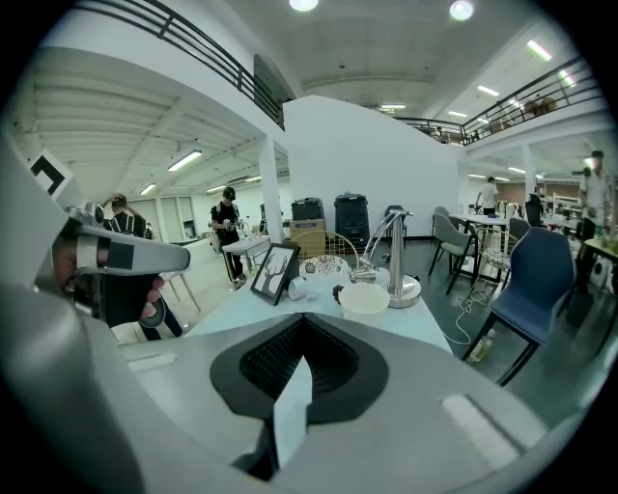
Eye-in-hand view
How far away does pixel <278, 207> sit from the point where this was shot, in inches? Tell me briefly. Relative to the camera, pixel <278, 207> sits at a depth of 104.1 in.
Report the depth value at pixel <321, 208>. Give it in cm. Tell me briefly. The camera is separated from pixel <321, 208> by 263.5 cm.
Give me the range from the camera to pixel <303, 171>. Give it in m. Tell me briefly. Measured from the camera, pixel <303, 171> is 3.005 m away.
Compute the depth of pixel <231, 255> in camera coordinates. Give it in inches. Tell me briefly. Pixel <231, 255> is at a depth of 83.5 in.
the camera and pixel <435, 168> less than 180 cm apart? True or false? False.
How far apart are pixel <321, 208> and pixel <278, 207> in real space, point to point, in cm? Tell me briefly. Pixel <278, 207> lies at a distance from pixel <321, 208> of about 78.7 cm.
